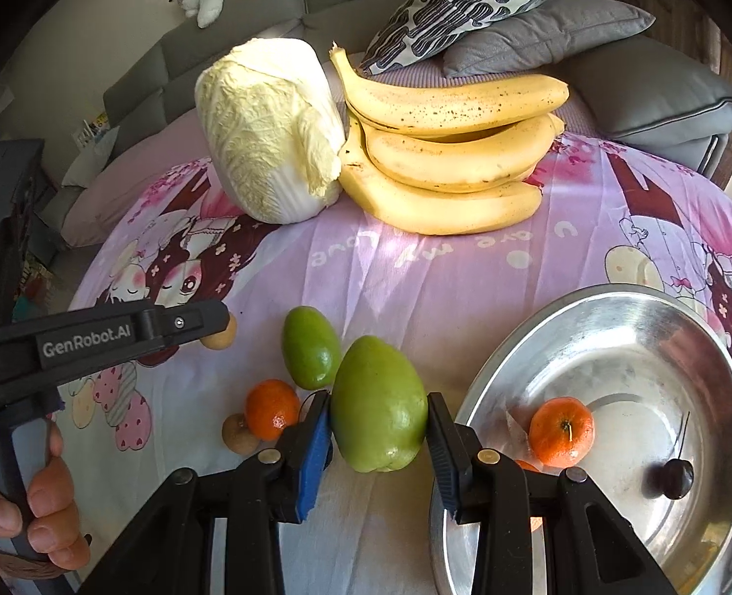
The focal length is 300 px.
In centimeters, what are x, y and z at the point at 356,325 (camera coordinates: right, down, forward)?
(-0.6, 1.8, 19.8)

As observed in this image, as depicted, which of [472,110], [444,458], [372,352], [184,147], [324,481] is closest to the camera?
[444,458]

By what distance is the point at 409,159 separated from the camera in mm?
192

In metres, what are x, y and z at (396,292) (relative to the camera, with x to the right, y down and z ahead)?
(0.021, -0.003, 0.204)

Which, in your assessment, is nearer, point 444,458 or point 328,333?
point 444,458

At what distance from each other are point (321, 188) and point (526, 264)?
5.88 inches

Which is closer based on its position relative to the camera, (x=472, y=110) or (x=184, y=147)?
(x=472, y=110)

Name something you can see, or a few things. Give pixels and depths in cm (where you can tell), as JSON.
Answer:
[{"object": "napa cabbage", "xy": [266, 127], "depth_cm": 16.4}, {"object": "steel bowl", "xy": [589, 318], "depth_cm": 14.0}, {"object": "dark cherry", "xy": [670, 478]}, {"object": "table", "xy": [442, 279], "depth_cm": 20.1}, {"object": "tangerine", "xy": [560, 431], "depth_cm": 11.0}, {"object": "green mango", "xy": [379, 403], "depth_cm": 10.0}]

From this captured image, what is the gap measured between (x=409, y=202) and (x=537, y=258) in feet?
0.337

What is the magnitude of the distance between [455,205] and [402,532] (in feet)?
0.711

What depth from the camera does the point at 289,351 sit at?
17.3 centimetres

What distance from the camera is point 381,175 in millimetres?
216

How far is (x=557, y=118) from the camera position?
20.0cm

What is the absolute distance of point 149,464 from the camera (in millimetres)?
174

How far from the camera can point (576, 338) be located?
0.145 meters

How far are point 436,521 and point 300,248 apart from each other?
0.219 metres

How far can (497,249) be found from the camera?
0.203 m

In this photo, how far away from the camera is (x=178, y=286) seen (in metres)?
0.272
